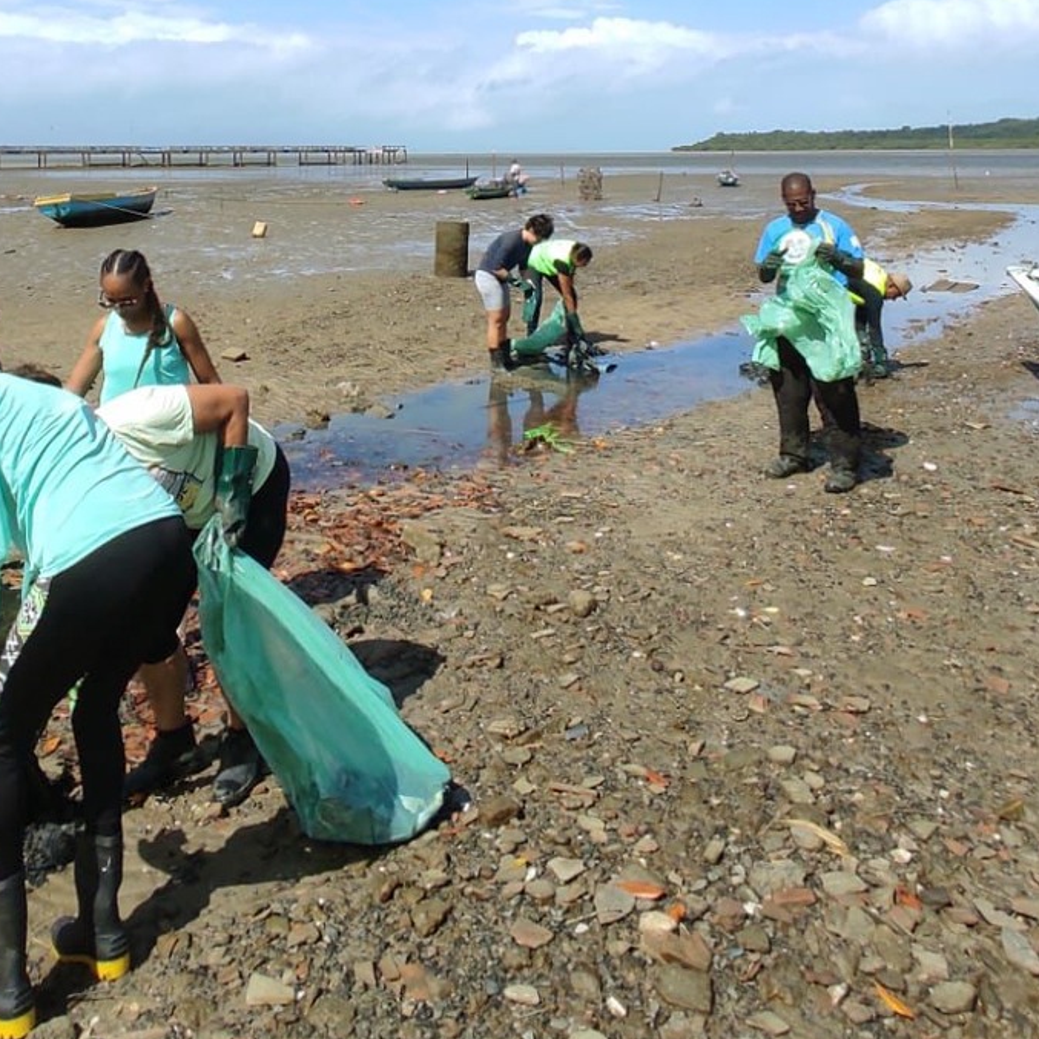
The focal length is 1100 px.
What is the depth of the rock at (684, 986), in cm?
303.1
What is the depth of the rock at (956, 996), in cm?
297.7
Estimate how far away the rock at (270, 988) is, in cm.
307.2
